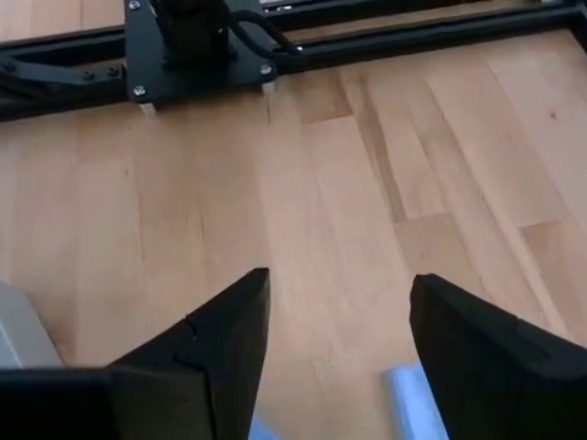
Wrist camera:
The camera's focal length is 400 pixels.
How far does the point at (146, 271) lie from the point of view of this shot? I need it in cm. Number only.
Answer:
29.1
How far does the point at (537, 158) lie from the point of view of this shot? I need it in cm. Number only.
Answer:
32.2
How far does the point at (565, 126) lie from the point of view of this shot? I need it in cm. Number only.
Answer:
33.4
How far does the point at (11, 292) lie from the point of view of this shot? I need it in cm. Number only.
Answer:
26.7
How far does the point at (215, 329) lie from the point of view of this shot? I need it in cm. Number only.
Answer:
7.0
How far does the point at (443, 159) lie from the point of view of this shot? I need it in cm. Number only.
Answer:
32.4
